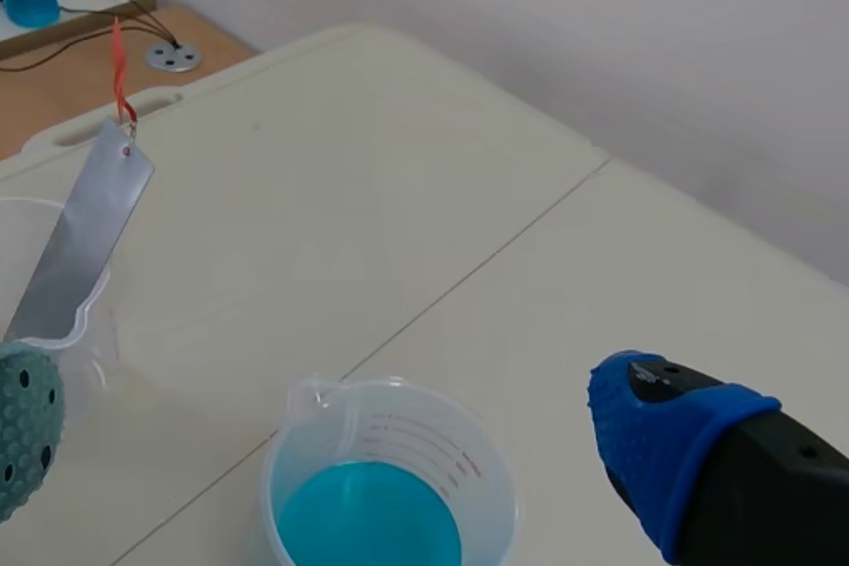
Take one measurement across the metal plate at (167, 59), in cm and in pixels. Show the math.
Actual size ≈ 7.3 cm
Opposite edges: (145, 55), (200, 59)
Size in the image = √((200 - 145)² + (59 - 55)²) = 55 px
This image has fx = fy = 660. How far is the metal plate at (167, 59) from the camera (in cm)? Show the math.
Distance from the camera = focal length × actual size / size in the image = 660 × 7.3 / 55 = 87.6 cm
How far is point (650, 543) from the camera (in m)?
0.32
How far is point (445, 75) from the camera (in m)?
0.55
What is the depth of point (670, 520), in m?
0.09
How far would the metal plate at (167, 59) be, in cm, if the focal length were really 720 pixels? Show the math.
Distance from the camera = focal length × actual size / size in the image = 720 × 7.3 / 55 = 95.6 cm
